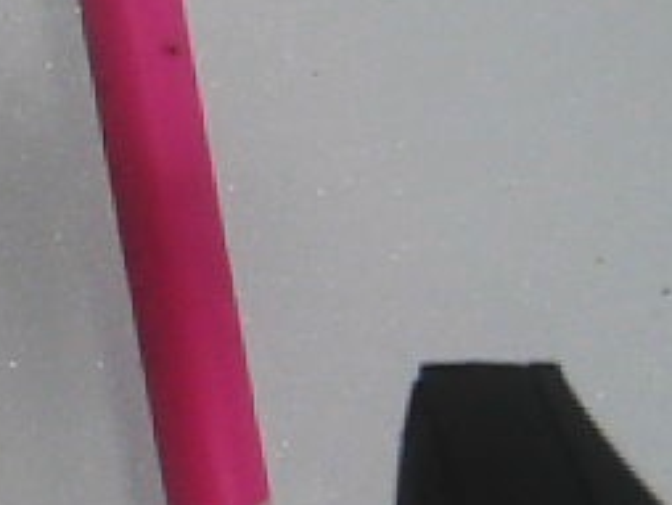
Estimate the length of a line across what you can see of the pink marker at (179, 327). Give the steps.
Real span ≈ 1.5 cm
Endpoints: (138, 335), (240, 317)
Span in the image = √((240 - 138)² + (335 - 317)²) = 104 px
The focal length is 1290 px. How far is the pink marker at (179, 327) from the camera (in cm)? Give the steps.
Depth = focal length × real span / span in the image = 1290 × 1.5 / 104 = 18.6 cm
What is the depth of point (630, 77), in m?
0.21
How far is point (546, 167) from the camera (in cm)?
20.4
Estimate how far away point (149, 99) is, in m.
0.19
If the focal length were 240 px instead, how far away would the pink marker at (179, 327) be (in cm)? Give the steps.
Depth = focal length × real span / span in the image = 240 × 1.5 / 104 = 3.5 cm
